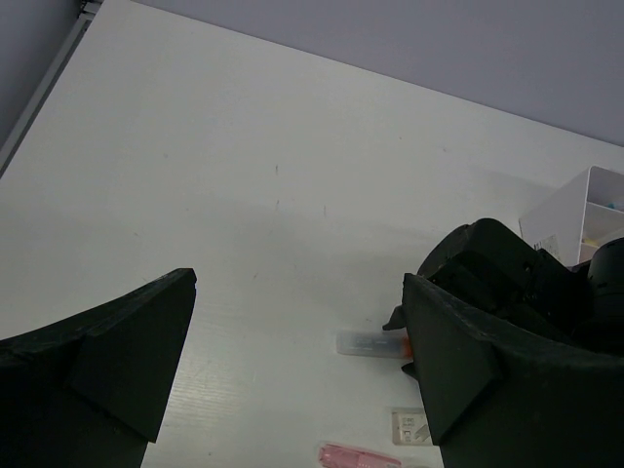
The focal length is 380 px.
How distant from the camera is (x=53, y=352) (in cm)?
7.0

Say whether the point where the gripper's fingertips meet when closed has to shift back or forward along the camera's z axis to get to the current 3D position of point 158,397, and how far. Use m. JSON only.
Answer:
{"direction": "back", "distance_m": 0.032}

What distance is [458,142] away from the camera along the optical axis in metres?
0.65

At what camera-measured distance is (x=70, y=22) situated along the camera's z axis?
1.856 ft

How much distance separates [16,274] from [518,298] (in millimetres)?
440

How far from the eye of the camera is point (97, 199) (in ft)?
1.41

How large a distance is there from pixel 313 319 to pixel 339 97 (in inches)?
14.60

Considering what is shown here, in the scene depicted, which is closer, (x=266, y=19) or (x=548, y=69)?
(x=266, y=19)

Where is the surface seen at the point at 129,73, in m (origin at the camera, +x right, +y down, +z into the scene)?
(-0.253, -0.227, 0.524)

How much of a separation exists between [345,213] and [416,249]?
4.31 inches

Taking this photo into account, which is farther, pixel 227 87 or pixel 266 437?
pixel 227 87

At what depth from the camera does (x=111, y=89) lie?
0.50 m

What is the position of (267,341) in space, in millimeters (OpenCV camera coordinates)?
(-47, 112, 410)

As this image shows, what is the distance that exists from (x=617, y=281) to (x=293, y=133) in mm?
436

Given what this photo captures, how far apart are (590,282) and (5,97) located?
62.4 cm

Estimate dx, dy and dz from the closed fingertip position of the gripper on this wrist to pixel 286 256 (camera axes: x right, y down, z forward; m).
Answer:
(-0.025, 0.007, 0.313)

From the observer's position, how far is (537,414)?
61 mm

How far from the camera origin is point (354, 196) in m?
0.54

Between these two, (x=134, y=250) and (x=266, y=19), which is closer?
(x=134, y=250)

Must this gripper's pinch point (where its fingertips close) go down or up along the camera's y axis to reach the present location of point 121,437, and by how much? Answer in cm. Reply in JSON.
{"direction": "down", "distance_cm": 3.3}

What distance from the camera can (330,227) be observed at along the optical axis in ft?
1.64

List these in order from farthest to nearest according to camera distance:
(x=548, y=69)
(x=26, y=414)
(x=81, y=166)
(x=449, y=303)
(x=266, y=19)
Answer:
(x=548, y=69)
(x=266, y=19)
(x=81, y=166)
(x=449, y=303)
(x=26, y=414)

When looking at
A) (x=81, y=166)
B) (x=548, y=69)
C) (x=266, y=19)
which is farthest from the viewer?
(x=548, y=69)

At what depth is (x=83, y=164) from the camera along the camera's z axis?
0.44 m

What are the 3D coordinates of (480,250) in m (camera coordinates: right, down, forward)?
(0.106, 0.008, 0.240)

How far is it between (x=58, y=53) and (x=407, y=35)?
52.1 cm

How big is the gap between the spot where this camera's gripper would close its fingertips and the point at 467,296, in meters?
0.15
